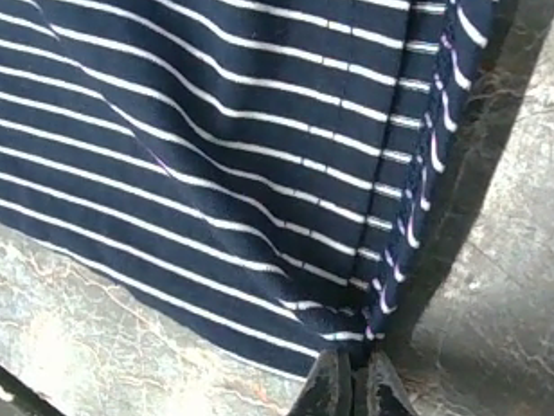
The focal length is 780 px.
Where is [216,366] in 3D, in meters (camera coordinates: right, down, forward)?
(-0.013, 0.036, 0.177)

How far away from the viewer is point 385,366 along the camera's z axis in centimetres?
13.0

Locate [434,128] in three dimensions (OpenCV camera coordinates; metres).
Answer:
(0.027, -0.013, 0.133)

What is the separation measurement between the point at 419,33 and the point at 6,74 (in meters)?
0.111

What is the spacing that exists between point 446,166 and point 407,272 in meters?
0.021

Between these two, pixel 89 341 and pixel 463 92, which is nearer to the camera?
pixel 463 92

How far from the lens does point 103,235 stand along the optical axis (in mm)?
188

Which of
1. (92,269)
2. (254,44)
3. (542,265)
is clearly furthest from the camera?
(92,269)

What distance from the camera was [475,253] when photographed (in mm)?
134

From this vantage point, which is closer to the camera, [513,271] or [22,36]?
[513,271]

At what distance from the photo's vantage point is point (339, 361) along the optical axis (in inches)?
5.26

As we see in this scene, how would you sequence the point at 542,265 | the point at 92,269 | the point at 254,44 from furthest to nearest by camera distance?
the point at 92,269 → the point at 254,44 → the point at 542,265

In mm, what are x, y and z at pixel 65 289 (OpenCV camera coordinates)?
(-54, 21, 206)

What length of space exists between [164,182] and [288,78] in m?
0.040

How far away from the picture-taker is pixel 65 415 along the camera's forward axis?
216 millimetres

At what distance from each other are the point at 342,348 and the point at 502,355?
0.105ft

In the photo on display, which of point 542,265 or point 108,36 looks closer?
point 542,265

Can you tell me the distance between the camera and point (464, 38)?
0.416ft

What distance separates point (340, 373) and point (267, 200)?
4.5 centimetres

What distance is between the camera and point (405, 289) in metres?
0.143

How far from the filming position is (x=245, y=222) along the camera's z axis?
0.159m

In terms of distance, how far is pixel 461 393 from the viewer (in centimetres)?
13.9

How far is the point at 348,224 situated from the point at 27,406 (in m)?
0.128
